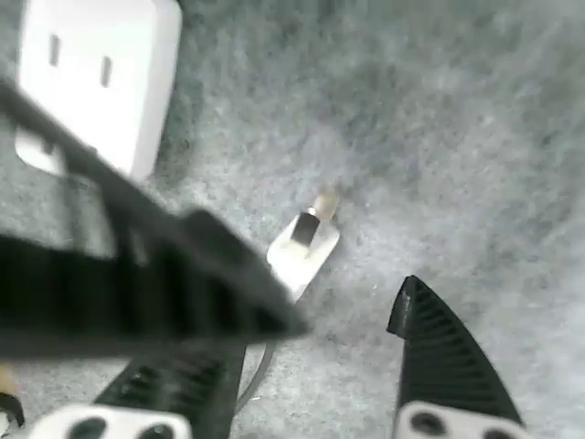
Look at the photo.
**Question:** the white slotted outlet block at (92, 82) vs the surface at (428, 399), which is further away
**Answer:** The white slotted outlet block at (92, 82).

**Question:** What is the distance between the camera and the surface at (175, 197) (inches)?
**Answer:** 5.4 inches.

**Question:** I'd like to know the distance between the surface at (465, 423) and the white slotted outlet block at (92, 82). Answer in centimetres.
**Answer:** 10.9 centimetres.

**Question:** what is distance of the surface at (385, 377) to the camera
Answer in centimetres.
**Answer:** 17.0 centimetres.

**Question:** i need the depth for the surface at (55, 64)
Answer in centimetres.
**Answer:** 10.1 centimetres.

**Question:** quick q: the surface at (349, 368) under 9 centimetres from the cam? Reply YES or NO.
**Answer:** NO.

